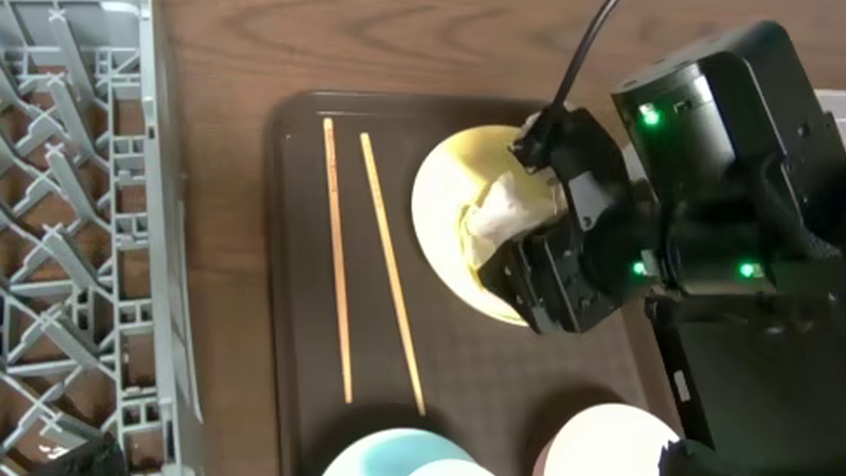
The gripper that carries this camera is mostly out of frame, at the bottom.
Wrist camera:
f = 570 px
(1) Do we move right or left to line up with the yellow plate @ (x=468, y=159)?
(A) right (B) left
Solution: A
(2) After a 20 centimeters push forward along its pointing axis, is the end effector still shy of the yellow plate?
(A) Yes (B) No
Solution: A
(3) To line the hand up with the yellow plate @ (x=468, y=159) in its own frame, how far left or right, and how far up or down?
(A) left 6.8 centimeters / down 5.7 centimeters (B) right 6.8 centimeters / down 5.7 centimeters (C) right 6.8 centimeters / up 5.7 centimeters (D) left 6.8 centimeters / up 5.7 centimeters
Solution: B
